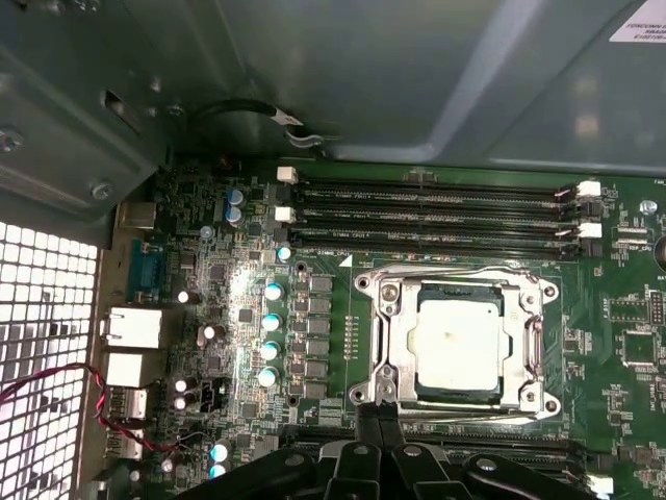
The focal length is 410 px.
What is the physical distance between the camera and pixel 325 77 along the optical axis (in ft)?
0.492

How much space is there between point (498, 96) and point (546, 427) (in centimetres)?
15.6

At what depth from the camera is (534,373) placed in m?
0.197

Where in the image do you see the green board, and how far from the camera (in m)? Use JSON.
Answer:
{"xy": [623, 345], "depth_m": 0.203}

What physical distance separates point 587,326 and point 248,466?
18.4 centimetres

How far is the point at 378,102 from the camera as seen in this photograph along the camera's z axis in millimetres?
166

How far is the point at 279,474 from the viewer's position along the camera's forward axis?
0.307 ft

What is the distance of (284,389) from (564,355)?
140mm

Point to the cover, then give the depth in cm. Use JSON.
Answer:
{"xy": [531, 345], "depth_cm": 19.8}

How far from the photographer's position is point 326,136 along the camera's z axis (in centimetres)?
20.0

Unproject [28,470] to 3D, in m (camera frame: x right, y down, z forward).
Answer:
(-0.106, 0.074, 0.143)

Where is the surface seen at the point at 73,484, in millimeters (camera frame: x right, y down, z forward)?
(-104, 92, 165)

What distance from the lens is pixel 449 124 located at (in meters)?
0.177

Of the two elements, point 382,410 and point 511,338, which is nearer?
point 382,410

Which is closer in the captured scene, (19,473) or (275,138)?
(19,473)

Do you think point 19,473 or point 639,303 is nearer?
point 19,473

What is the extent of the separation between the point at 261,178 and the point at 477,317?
0.424ft

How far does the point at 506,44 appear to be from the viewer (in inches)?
4.78

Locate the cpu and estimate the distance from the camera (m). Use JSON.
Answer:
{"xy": [459, 338], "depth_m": 0.197}

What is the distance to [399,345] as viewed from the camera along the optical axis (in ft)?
0.655
